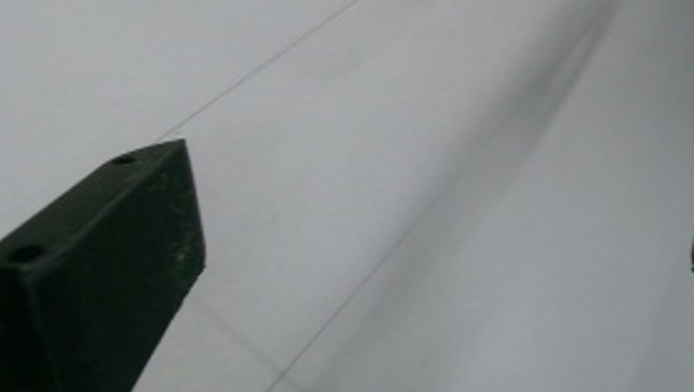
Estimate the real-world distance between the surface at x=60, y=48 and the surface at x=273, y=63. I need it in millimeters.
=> Roughly 83 mm in a straight line.
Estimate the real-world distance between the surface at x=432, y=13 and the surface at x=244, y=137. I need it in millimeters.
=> Roughly 109 mm in a straight line.
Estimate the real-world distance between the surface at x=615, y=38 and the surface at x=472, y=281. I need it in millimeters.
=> Roughly 155 mm in a straight line.
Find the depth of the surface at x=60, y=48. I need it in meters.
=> That's 0.229 m.
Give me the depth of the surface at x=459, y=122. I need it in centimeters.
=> The camera is 21.5 cm from the surface at x=459, y=122.
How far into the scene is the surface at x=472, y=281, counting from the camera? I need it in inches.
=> Close to 7.0 in.
